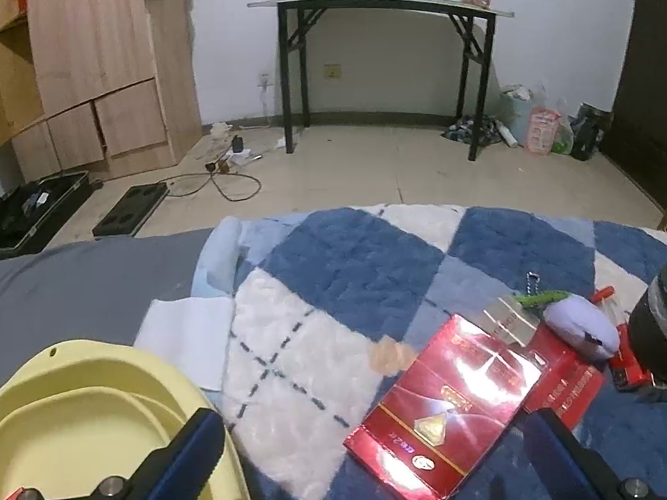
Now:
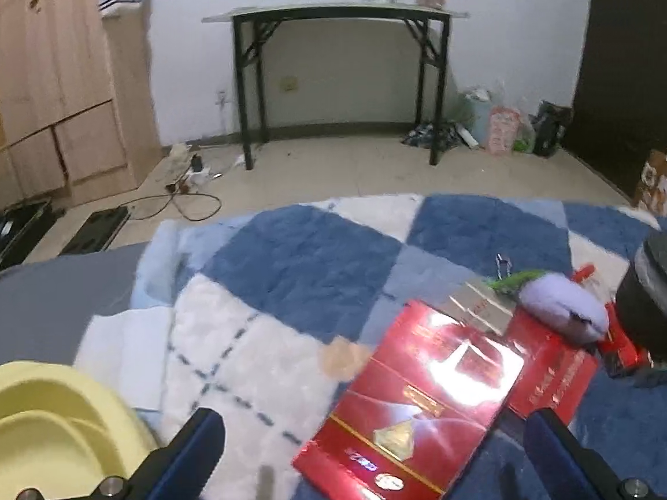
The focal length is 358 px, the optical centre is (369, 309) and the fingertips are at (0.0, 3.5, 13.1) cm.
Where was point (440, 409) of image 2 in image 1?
[469, 406]
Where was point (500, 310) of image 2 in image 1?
[526, 324]
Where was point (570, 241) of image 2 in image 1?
[595, 261]
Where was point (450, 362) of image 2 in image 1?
[480, 369]
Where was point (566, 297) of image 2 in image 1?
[583, 319]
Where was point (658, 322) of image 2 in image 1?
[662, 347]
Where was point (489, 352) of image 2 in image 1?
[513, 363]
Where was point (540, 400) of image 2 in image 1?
[551, 406]
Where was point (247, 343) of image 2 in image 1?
[304, 335]
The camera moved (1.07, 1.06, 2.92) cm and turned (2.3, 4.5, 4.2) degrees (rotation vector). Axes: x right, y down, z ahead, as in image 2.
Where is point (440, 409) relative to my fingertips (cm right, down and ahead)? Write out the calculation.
Same point in image 1: (469, 406)
Lens distortion: small
Corrected for the turn = (469, 406) rotated by (-2.3, -4.5, -4.2) degrees = (447, 413)
Parallax in x = 447 − 440 = 7 px, too small to triangulate
Depth ≈ 13.1 cm
Right of the camera ≈ 2.7 cm
Down from the camera ≈ 3.8 cm
From the fingertips = (right, down, depth) − fingertips = (2.7, 3.8, 13.1) − (0.0, 3.5, 13.1) = (2.7, 0.3, 0.0) cm
Between the fingers? maybe
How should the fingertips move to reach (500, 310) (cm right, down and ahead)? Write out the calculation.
Same point in image 1: (526, 324)
Lens distortion: small
Corrected for the turn = (526, 324) rotated by (-2.3, -4.5, -4.2) degrees = (495, 328)
Parallax in y = 328 − 310 = 18 px
Pixels from centre = 328 − 309 = 19 px
Depth = (focal length × move down − pixels from centre × move ahead) ÷ parallax = (358 × 1.06 − 19 × 2.92) ÷ 18 = (379.48 − 55.48) ÷ 18 = 324 ÷ 18 = 18.0 cm
Right of the camera ≈ 6.9 cm
Down from the camera ≈ 0.0 cm
From the fingertips = (right, down, depth) − fingertips = (6.9, 0.0, 18.0) − (0.0, 3.5, 13.1) = (6.9, -3.5, 4.9) cm
Between the fingers? no
